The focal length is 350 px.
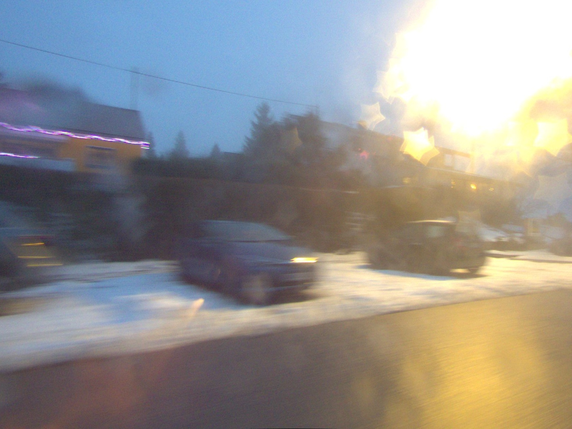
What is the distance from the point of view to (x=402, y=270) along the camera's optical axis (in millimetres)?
9580

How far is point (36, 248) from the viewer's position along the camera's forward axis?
18.0 ft

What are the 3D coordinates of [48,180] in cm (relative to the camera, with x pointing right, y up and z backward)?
(-574, 78, -871)

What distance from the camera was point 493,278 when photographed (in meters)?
8.26

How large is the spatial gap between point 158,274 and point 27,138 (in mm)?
18052

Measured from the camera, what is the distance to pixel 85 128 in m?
21.9

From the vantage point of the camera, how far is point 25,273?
5350 millimetres

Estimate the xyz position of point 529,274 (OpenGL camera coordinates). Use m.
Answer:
(6.22, -1.48, -8.79)

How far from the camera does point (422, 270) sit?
30.4 ft

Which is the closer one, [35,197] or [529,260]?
[35,197]

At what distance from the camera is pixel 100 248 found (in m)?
9.55

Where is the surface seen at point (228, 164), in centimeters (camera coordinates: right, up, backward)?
(-229, 191, -1416)

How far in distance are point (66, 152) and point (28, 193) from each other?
1558 centimetres

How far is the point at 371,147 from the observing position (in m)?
32.9

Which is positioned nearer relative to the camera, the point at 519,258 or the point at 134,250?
the point at 134,250

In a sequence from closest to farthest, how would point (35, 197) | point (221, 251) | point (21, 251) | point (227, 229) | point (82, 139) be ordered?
1. point (21, 251)
2. point (221, 251)
3. point (227, 229)
4. point (35, 197)
5. point (82, 139)

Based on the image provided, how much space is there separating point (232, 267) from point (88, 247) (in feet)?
17.8

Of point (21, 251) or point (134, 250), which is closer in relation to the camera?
point (21, 251)

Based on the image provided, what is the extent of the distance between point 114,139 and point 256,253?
20.8 meters

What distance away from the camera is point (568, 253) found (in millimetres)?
16419

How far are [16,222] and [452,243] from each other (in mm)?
9124

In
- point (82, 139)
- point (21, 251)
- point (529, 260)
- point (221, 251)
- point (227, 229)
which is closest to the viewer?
point (21, 251)

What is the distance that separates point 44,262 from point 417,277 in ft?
24.1
